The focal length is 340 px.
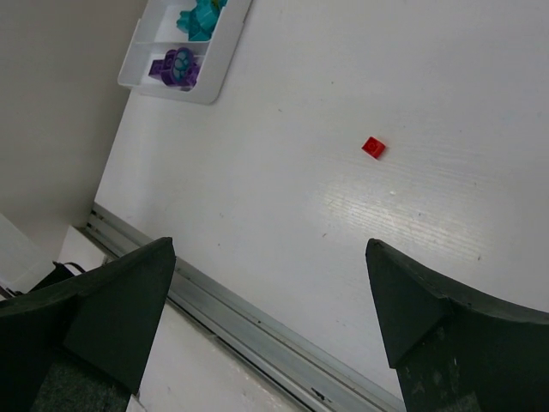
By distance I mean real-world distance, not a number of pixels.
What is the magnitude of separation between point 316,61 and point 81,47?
527 mm

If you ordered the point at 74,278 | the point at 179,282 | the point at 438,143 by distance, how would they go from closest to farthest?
the point at 74,278
the point at 438,143
the point at 179,282

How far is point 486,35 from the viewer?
30.0 cm

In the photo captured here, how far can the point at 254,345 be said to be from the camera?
39.6cm

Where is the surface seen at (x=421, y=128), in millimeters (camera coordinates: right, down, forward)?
(133, -72, 319)

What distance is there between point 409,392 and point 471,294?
0.122 feet

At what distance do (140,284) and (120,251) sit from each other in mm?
565

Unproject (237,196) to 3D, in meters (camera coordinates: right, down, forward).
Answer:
(-0.060, -0.010, 0.450)

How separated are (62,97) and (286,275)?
60.0 centimetres

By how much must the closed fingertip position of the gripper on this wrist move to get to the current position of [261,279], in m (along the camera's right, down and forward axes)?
(-0.019, 0.071, 0.250)

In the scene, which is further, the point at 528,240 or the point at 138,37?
the point at 138,37

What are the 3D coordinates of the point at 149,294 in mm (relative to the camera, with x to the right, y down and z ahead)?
(-49, 33, 123)

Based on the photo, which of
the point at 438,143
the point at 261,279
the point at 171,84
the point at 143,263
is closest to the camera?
the point at 143,263

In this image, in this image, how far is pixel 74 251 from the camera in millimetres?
697

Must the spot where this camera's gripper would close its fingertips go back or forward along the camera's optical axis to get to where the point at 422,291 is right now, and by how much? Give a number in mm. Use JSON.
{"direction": "back", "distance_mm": 60}

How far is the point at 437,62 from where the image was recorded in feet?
1.057

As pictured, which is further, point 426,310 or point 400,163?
point 400,163

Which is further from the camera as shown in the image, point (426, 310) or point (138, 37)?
point (138, 37)

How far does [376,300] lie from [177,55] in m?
0.527

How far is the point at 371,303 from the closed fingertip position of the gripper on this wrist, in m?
0.203

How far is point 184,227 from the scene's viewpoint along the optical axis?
506 mm

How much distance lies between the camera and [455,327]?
7.2 centimetres

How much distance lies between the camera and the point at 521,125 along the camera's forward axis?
27.0cm

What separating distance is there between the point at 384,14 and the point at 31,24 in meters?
0.624

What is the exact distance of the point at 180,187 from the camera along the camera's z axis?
53.0 centimetres

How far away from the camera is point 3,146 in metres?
0.615

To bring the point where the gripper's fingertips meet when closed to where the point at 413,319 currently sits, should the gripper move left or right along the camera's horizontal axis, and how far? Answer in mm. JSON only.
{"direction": "right", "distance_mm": 43}
